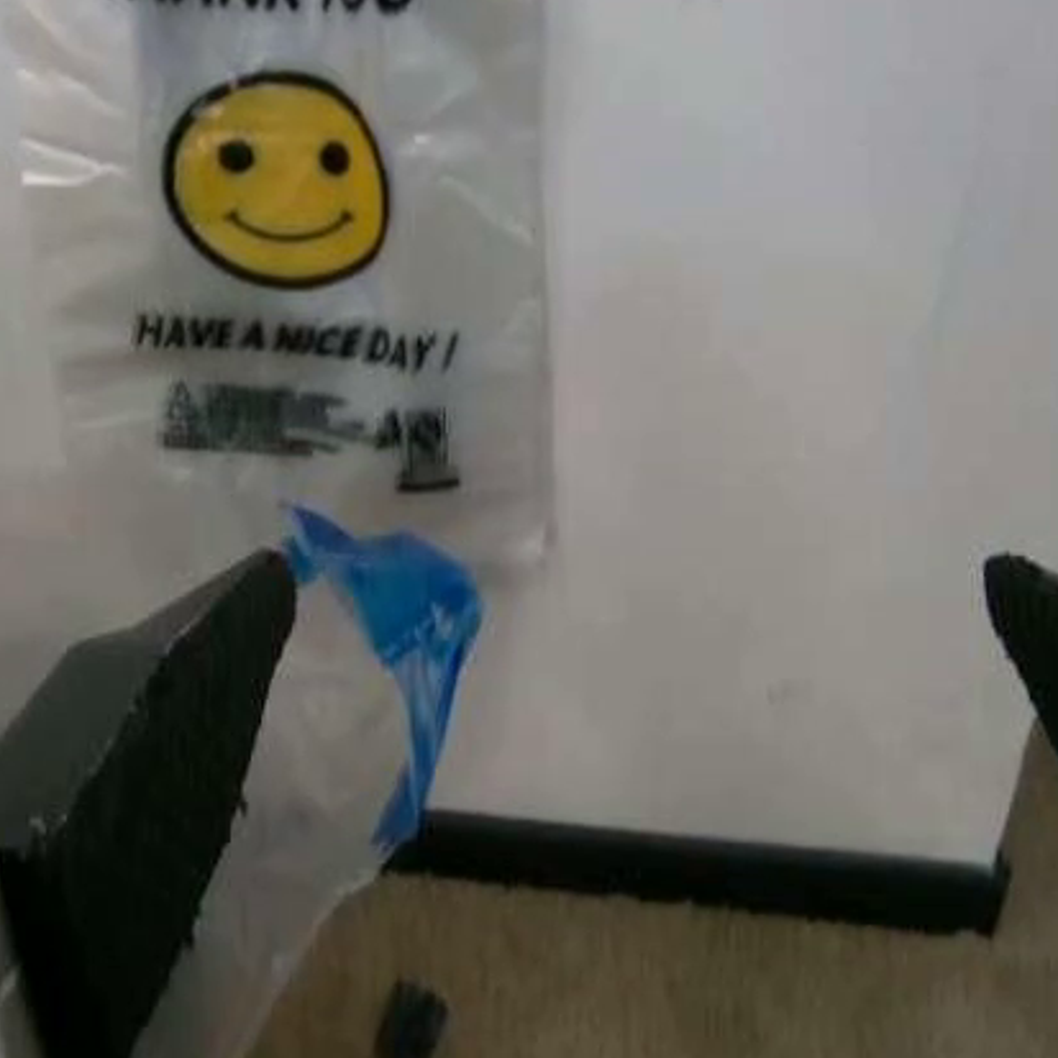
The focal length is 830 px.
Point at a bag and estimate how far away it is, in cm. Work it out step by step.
Pixel: (283, 134)
Edges: (35, 255), (542, 244)
Size in pixels = sqrt((542 - 35)^2 + (255 - 244)^2) = 507 px
Physical size: about 30.1 cm
Distance from the camera = focal length * physical size / size in pixels = 830 * 30.1 / 507 = 49.3 cm
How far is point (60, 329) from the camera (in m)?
0.505
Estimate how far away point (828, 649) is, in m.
0.574
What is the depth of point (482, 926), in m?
0.644
